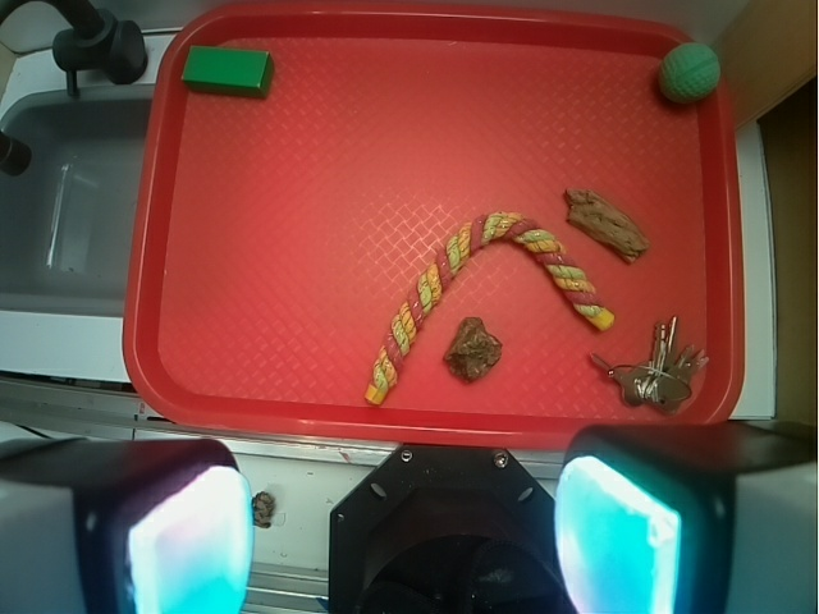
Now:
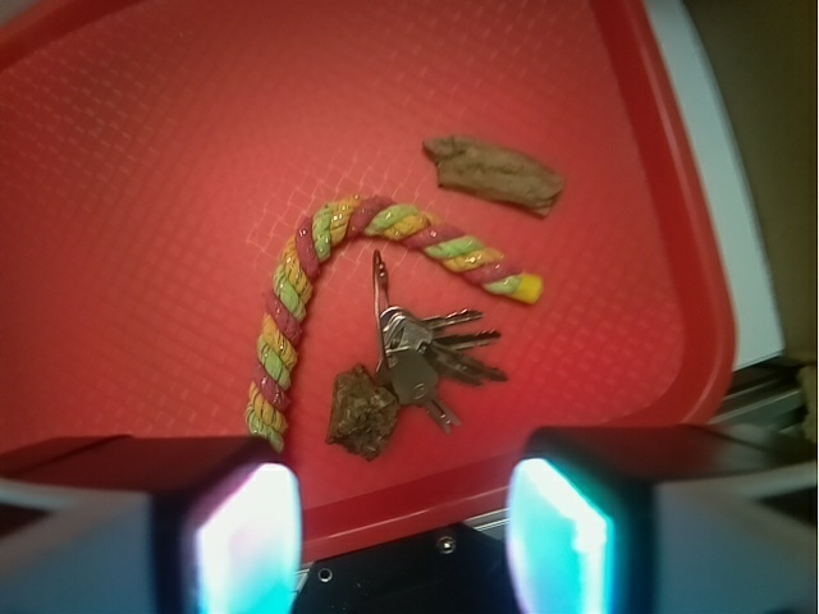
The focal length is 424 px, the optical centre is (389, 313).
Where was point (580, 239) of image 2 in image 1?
[650, 286]
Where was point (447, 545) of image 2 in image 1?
[501, 461]
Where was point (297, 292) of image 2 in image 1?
[460, 257]
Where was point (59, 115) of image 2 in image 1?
[330, 91]
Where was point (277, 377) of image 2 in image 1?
[425, 304]
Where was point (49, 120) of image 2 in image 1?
[321, 92]
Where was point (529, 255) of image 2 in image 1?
[612, 285]
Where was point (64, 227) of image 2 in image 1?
[310, 163]
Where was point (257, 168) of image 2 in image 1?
[453, 171]
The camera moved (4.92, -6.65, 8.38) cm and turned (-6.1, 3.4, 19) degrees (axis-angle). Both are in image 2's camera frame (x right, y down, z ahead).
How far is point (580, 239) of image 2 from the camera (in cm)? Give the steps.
In image 1: (650, 286)
Lens distortion: small
Without the rotation = (650, 286) rotated by (6.1, -3.4, -19) degrees = (592, 164)
Shift in y = 164 - 239 = -75 px
Pixels from centre = 164 - 313 = -149 px
Depth = (focal length * move down - pixels from centre * move ahead) / shift = (424 * (-6.65) - (-149) * 8.38) / (-75) = (-2819.6 - (-1248.62)) / (-75) = -1570.98 / (-75) = 20.9 cm
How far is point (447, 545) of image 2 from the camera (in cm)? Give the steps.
In image 1: (501, 461)
Lens distortion: small
Without the rotation = (501, 461) rotated by (6.1, -3.4, -19) degrees = (505, 373)
Shift in y = 373 - 545 = -172 px
Pixels from centre = 373 - 313 = 60 px
Depth = (focal length * move down - pixels from centre * move ahead) / shift = (424 * (-6.65) - 60 * 8.38) / (-172) = (-2819.6 - 502.8) / (-172) = -3322.4 / (-172) = 19.3 cm
